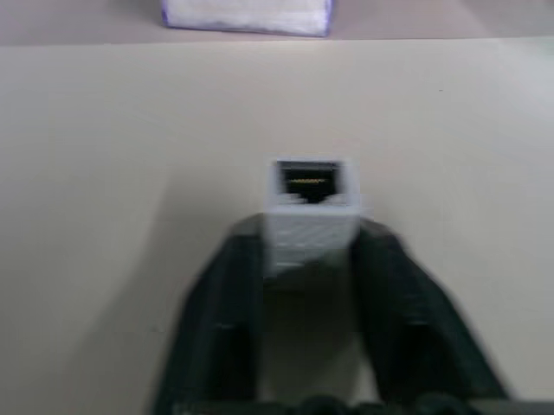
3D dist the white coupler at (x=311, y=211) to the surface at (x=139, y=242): 54 mm.
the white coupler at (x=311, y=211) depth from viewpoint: 74 mm.
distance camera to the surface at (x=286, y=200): 76 mm.
